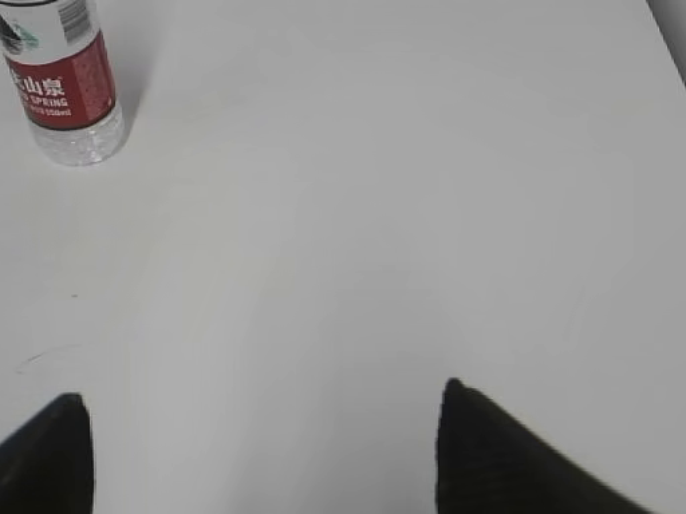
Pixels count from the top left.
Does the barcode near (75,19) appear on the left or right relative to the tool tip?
Left.
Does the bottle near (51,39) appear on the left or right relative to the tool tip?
Left.
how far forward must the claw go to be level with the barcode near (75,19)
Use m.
About 0.317 metres.
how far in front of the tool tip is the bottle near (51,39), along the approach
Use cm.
About 31.3 centimetres.
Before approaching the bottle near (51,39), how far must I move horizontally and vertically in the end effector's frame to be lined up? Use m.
0.117 metres to the left; 0.051 metres up.
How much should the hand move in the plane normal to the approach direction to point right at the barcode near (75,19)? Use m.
0.103 metres to the left; 0.061 metres up.
